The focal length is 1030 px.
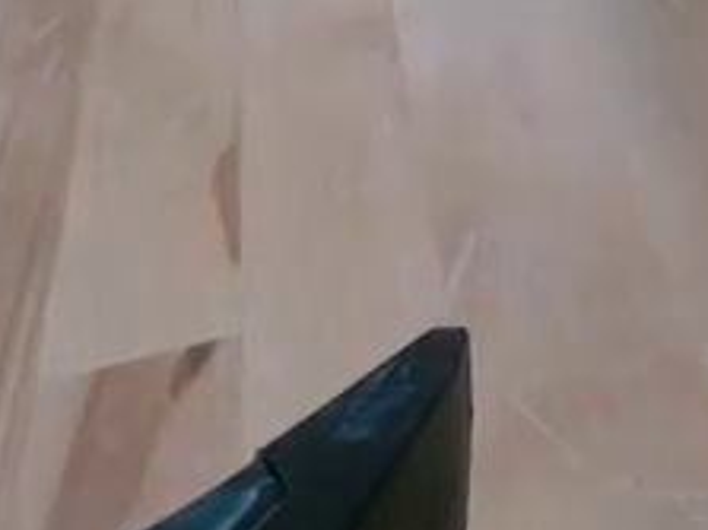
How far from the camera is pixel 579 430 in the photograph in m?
0.190

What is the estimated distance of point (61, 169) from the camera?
0.917 feet

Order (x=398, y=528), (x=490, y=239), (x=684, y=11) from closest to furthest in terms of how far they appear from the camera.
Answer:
(x=398, y=528)
(x=490, y=239)
(x=684, y=11)

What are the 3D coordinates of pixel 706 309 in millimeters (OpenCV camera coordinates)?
(70, 9, 199)

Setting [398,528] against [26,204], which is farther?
[26,204]

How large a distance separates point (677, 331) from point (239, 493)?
0.471 ft

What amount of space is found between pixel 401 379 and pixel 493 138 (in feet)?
0.539

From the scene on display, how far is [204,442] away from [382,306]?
4.4 centimetres

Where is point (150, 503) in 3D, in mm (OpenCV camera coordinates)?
(-36, 44, 205)

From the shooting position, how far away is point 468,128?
0.826 feet

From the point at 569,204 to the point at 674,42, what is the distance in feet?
0.201

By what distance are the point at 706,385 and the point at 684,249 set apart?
3.4 cm

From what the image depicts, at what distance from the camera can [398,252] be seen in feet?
0.758

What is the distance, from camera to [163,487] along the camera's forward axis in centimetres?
20.7

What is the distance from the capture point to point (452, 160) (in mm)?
245

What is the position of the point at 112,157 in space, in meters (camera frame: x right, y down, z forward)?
(-0.060, -0.028, 0.277)

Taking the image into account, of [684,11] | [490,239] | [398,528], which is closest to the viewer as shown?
[398,528]

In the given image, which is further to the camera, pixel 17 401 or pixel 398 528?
pixel 17 401

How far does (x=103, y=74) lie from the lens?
304 mm

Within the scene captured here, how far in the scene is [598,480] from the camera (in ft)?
0.597

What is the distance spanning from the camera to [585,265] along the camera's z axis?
214 mm
